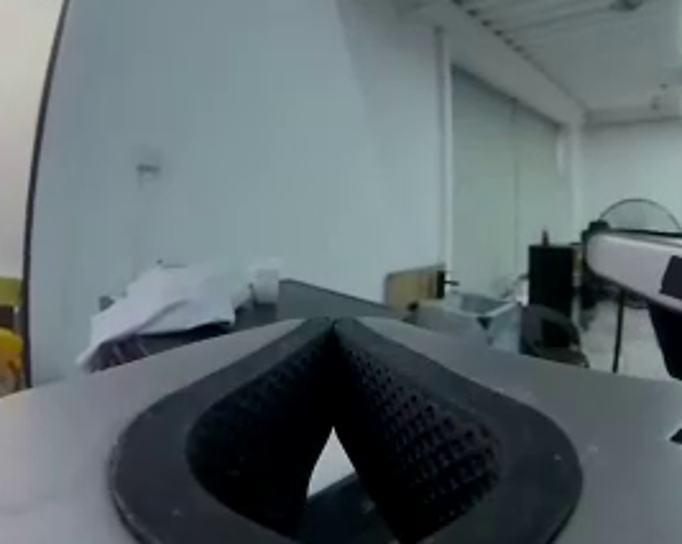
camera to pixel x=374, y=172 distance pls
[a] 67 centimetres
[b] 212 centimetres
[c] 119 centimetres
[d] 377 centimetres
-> b
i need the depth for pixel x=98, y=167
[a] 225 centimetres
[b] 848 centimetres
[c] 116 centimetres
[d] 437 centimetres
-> c
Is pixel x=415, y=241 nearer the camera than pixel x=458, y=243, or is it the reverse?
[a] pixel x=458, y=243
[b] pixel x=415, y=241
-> b
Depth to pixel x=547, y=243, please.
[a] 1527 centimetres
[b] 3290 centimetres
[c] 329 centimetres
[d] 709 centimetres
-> c
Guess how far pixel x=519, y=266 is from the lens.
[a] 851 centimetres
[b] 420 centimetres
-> b
